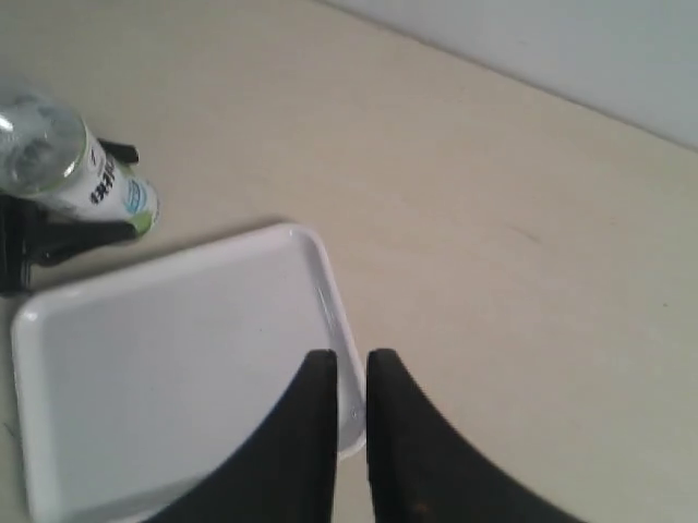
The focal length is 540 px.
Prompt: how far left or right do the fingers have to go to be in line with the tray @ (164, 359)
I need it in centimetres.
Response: Left by 14.5 cm.

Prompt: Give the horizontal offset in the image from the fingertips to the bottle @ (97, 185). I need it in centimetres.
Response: Left by 16.5 cm.

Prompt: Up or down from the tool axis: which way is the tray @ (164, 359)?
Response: Down.

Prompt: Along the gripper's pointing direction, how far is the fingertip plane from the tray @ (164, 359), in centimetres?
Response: 27.3 cm.

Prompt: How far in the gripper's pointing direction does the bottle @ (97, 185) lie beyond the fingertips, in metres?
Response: 0.252 m.

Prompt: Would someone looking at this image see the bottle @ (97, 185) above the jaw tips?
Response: Yes.

